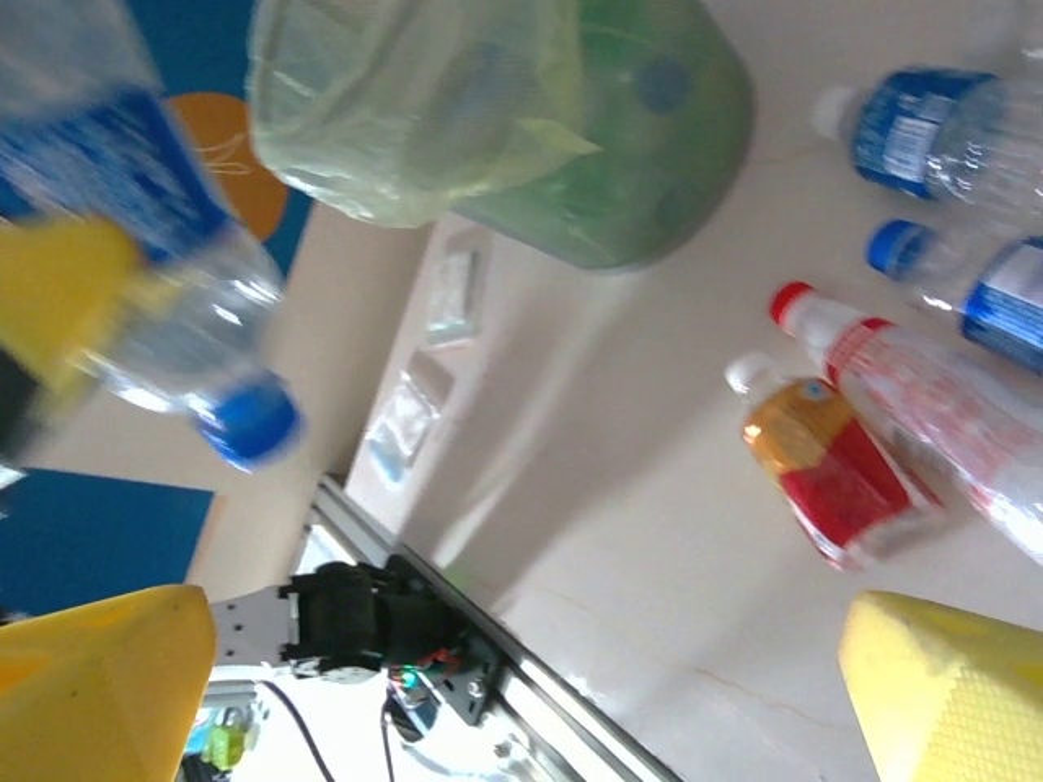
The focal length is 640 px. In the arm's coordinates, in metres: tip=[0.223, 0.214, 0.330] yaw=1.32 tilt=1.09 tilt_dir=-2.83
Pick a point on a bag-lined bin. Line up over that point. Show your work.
Bag-lined bin: pixel (507, 116)
Where the gripper would land: (1006, 641)
Error right in the picture ≈ -0.123 m
Error up in the picture ≈ 0.259 m
Picture right, in the arm's axes = (cos(yaw), sin(yaw)) = (cos(1.32), sin(1.32)) = (0.248, 0.969)
Picture up, in the arm's axes = (-sin(yaw), cos(yaw)) = (-0.969, 0.248)
Move = error right * picture right + error up * picture up = -0.123 * (0.248, 0.969) + 0.259 * (-0.969, 0.248) = (-0.281, -0.055) m
Target = tip + move = (0.223, 0.214) + (-0.281, -0.055) = (-0.058, 0.159) m
Distance to move = sqrt((-0.281)^2 + (-0.055)^2) = 0.286 m
Lined up to begin with (within 0.02 m)? 0.286 >= 0.02, so no
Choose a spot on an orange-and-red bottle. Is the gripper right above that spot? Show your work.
Orange-and-red bottle: pixel (831, 471)
Where the gripper would land: (1006, 641)
Error right in the picture ≈ -0.044 m
Error up in the picture ≈ 0.079 m
Picture right, in the arm's axes = (cos(yaw), sin(yaw)) = (cos(1.32), sin(1.32)) = (0.248, 0.969)
Picture up, in the arm's axes = (-sin(yaw), cos(yaw)) = (-0.969, 0.248)
Move = error right * picture right + error up * picture up = -0.044 * (0.248, 0.969) + 0.079 * (-0.969, 0.248) = (-0.087, -0.023) m
Target = tip + move = (0.223, 0.214) + (-0.087, -0.023) = (0.136, 0.191) m
Distance to move = sqrt((-0.087)^2 + (-0.023)^2) = 0.090 m
Lined up (within 0.02 m)? 0.090 >= 0.02, so no
